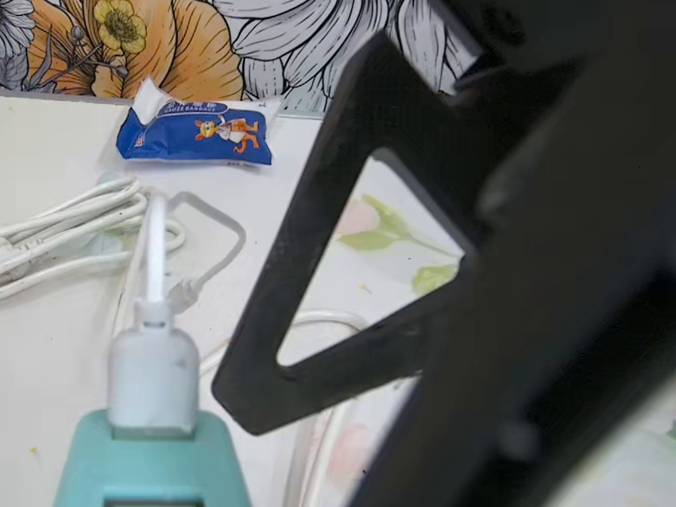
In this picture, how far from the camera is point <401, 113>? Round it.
0.13 metres
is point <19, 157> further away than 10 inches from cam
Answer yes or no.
Yes
